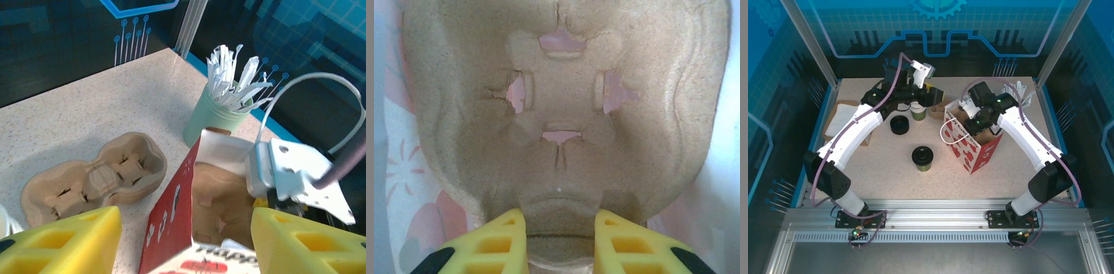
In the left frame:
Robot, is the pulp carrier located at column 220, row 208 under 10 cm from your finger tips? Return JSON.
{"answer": false}
